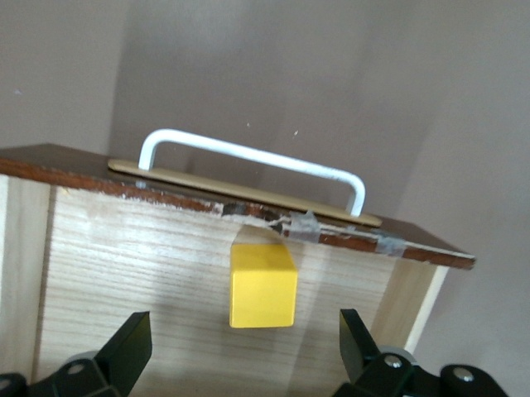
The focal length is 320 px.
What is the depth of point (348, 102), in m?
0.361
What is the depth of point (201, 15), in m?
0.318
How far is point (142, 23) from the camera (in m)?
0.315
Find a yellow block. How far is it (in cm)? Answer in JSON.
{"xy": [263, 273], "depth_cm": 22.4}
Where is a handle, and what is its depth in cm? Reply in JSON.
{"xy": [157, 136], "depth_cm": 21.4}
